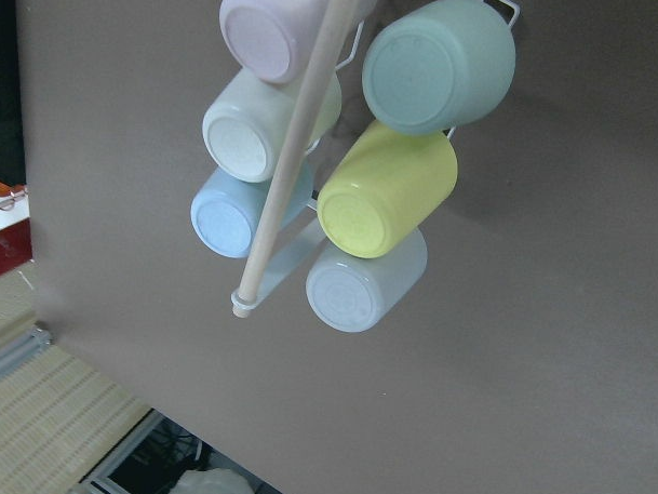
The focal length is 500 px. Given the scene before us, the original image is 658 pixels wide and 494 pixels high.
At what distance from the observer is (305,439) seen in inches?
25.19

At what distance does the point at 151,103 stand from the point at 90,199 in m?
0.174

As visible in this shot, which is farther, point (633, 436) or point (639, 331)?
point (633, 436)

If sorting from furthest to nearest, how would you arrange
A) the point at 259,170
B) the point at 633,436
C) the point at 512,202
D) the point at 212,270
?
the point at 212,270
the point at 633,436
the point at 512,202
the point at 259,170

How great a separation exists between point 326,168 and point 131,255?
30.7 centimetres

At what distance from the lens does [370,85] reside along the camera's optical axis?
278mm

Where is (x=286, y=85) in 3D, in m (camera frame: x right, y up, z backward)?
(-0.025, 0.094, -0.296)

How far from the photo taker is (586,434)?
47.6 cm

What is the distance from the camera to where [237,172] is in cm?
31.7

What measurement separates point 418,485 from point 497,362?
0.210m

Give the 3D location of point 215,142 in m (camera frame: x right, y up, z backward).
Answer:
(-0.070, 0.065, -0.311)

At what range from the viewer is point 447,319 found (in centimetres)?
48.8

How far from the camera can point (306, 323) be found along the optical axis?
0.563 meters

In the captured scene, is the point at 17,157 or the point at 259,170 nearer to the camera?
the point at 259,170

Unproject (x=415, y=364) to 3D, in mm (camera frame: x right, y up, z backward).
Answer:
(90, -123, -525)

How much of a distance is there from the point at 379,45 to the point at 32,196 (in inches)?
23.07

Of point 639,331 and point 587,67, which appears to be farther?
point 639,331

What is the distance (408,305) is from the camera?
50.0 cm

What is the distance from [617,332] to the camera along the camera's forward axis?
1.401 ft

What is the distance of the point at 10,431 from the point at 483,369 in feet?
3.795

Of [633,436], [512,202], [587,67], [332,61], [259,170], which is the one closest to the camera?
[332,61]

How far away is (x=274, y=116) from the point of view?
0.295 m

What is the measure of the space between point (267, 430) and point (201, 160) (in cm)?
36.4
